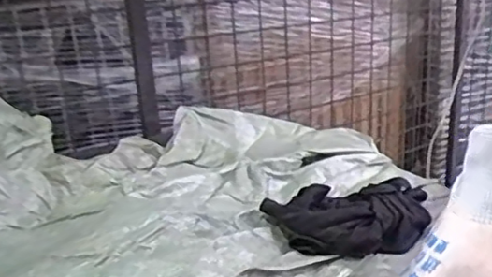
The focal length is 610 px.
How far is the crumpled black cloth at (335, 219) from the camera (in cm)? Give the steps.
Opposite edges: (260, 210), (427, 196)
Physical size ≈ 20.5 cm
Size in pixels = √((427 - 260)² + (210 - 196)²) = 168 px
Distance = focal length · physical size / size in pixels = 610 · 20.5 / 168 = 74.4 cm
